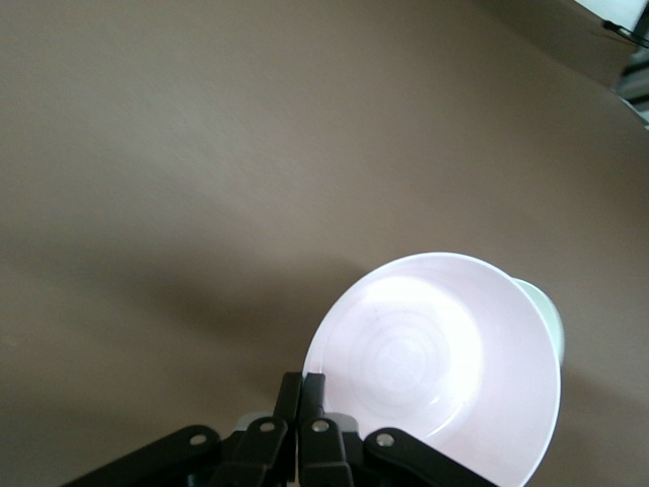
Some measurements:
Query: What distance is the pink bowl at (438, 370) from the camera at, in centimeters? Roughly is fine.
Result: 20 cm from the camera.
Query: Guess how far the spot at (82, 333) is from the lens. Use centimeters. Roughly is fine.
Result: The camera is 27 cm from the spot at (82, 333).
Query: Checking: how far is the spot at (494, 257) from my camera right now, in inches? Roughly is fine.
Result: Somewhere near 14 in.
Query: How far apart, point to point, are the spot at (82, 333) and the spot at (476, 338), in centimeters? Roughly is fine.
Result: It's about 25 cm.
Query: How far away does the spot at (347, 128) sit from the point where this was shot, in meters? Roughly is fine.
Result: I'd estimate 0.30 m.
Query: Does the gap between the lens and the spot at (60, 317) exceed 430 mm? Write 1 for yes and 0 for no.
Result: 0
